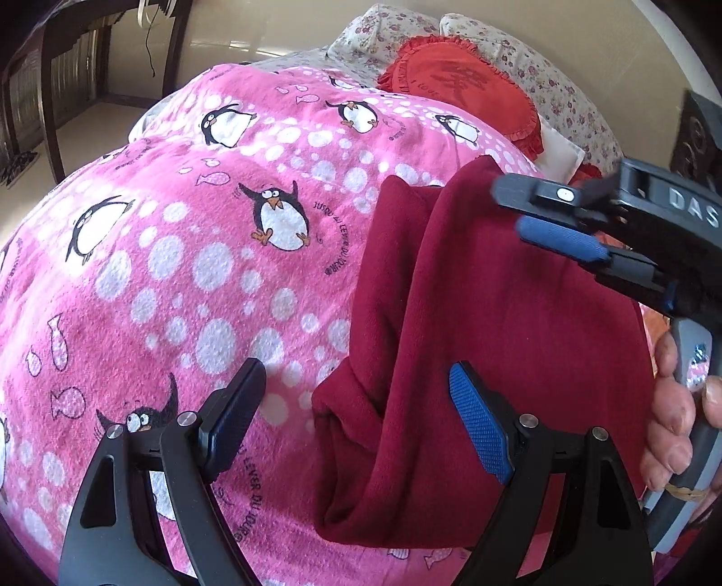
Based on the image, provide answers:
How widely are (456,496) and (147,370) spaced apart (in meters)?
0.14

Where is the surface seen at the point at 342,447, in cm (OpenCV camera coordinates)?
(-0.6, 6.4, 10.3)

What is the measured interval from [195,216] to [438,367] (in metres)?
0.14

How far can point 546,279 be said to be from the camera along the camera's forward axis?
17.6 centimetres

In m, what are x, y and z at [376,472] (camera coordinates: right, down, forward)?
(0.007, 0.066, 0.088)

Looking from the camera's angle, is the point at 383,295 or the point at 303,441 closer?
the point at 303,441

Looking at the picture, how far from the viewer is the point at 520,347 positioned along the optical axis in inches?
5.90

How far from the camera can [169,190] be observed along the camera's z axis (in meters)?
0.12

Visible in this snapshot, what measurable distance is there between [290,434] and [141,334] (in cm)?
7.8

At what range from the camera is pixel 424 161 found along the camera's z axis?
0.20m

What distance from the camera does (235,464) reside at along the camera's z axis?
9.1 centimetres

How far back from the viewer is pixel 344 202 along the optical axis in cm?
17.7

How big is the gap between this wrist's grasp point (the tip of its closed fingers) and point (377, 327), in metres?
0.02

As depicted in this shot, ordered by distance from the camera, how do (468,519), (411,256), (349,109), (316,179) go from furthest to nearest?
(349,109)
(316,179)
(411,256)
(468,519)

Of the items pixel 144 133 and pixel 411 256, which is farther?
pixel 144 133

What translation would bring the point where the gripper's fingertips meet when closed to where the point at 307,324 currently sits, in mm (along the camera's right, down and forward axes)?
(-23, -20, 1)

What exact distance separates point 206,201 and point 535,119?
709 mm

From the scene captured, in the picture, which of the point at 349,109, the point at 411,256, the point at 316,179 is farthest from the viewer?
the point at 349,109

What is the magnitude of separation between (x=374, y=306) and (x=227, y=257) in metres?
0.07

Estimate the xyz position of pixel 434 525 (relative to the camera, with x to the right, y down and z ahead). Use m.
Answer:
(0.033, 0.098, 0.084)

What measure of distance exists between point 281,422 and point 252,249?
0.08 meters

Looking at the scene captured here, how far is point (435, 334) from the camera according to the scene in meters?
0.12

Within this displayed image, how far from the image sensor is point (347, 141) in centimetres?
19.1

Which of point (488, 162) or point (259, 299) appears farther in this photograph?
point (488, 162)

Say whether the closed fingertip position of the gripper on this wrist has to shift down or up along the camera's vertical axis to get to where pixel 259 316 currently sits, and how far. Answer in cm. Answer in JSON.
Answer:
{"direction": "up", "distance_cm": 2.5}

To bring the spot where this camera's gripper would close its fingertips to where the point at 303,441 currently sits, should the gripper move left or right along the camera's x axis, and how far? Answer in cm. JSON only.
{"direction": "left", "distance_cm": 2.3}

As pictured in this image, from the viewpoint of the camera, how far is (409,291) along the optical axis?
0.13 metres
